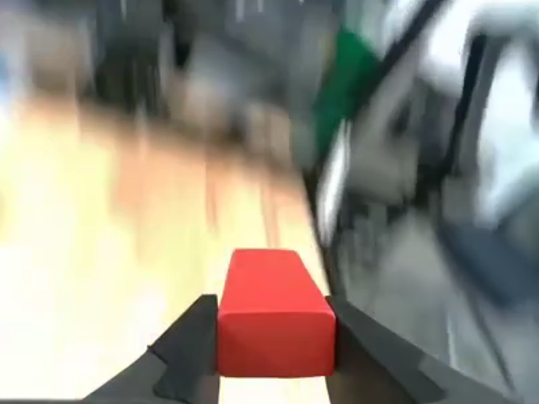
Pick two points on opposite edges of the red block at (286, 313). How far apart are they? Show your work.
True span ≈ 2.3 cm
Opposite edges: (218, 313), (332, 313)
Span in the image = 332 − 218 = 114 px
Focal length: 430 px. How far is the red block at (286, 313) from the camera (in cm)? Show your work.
Depth = focal length × true span / span in the image = 430 × 2.3 / 114 = 8.7 cm
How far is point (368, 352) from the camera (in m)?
0.07
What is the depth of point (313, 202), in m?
0.80
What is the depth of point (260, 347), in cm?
8.9
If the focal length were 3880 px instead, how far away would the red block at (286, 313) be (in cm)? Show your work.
Depth = focal length × true span / span in the image = 3880 × 2.3 / 114 = 78.3 cm
